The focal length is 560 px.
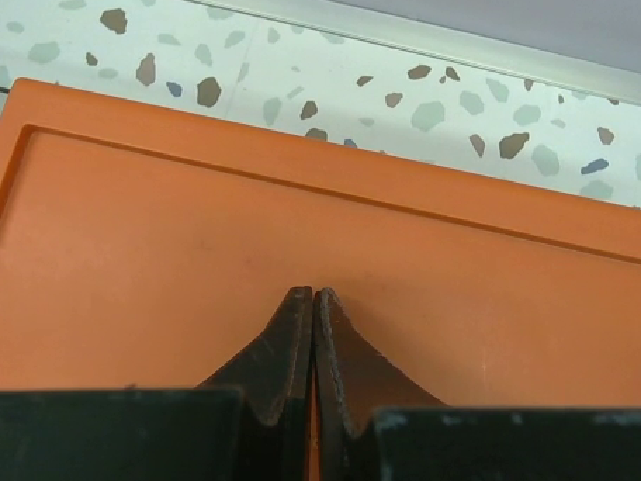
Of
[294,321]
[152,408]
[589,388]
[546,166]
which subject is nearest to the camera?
[152,408]

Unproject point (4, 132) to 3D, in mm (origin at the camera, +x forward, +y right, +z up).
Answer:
(160, -93, 32)

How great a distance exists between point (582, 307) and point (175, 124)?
12.4 cm

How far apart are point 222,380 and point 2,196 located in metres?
0.112

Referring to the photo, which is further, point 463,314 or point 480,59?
point 480,59

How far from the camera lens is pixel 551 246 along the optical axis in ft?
0.495

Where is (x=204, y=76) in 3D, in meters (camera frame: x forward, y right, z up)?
(0.324, -0.068, 0.096)

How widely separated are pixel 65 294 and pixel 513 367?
12.4cm

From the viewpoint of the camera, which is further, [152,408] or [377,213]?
[377,213]

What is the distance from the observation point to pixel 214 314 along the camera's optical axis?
0.497 feet

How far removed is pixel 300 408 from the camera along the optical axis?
0.240 feet

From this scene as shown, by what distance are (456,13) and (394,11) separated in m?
0.038

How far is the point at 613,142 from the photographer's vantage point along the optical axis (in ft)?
1.010

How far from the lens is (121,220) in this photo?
0.157 m

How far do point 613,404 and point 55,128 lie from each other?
172 mm

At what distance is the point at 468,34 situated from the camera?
0.329 metres

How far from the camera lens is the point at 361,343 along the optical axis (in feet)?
0.337

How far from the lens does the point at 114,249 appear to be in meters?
0.156

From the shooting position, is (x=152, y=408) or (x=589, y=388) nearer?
(x=152, y=408)

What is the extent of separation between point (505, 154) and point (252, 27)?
166 millimetres

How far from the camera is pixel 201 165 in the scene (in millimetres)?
158

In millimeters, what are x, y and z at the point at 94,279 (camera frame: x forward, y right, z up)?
(154, -63, -11)

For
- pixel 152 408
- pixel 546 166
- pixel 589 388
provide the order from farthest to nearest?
pixel 546 166 > pixel 589 388 > pixel 152 408
